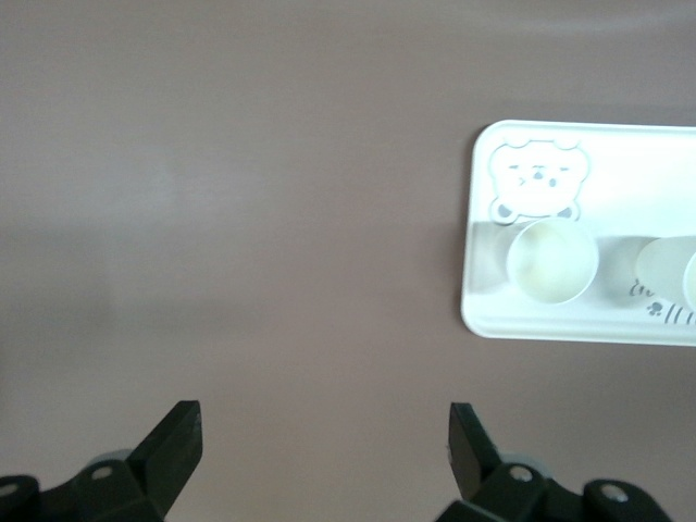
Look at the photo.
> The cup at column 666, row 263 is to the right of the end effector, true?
Yes
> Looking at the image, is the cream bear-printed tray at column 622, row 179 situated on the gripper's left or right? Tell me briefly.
Right, that's it.
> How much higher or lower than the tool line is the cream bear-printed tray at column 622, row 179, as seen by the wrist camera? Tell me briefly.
Around 126 mm up, I think.
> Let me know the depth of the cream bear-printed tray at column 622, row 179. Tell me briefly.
It's about 425 mm away.
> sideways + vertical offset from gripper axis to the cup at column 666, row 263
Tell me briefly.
It's 299 mm right and 45 mm up.
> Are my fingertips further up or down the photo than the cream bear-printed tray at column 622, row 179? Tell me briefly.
In the photo, the fingertips appear further down.
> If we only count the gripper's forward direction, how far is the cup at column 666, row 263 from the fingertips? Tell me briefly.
225 mm forward.
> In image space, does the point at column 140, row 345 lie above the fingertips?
Yes.
